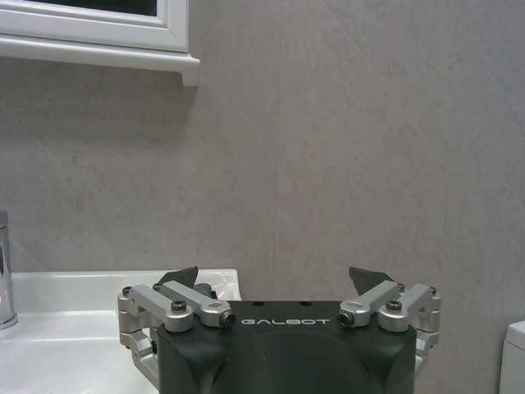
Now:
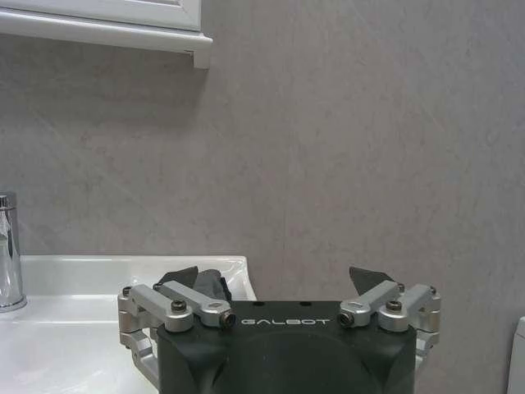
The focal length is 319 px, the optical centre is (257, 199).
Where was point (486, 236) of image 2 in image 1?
[474, 245]
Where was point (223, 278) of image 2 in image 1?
[214, 292]
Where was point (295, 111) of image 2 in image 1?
[283, 126]
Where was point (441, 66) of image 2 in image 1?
[425, 80]
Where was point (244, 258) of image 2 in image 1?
[235, 271]
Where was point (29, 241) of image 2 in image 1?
[20, 259]
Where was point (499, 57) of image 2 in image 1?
[481, 71]
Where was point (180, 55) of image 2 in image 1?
[169, 73]
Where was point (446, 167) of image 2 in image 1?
[433, 178]
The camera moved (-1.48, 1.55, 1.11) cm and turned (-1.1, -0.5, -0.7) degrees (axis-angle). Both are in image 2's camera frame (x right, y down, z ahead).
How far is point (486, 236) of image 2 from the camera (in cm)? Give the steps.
In image 1: (474, 245)
Lens distortion: small
With the camera's turn undone = (474, 245) rotated by (1.1, 0.5, 0.7) degrees = (477, 242)
Disparity in x = 477 - 486 = -9 px, too small to triangulate
Estimated depth ≈ 74.0 cm
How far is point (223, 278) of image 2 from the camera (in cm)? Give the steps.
In image 1: (214, 292)
Lens distortion: small
With the camera's turn undone = (214, 292) rotated by (1.1, 0.5, 0.7) degrees = (216, 285)
Disparity in x = 216 - 223 = -7 px, too small to triangulate
Estimated depth ≈ 59.6 cm
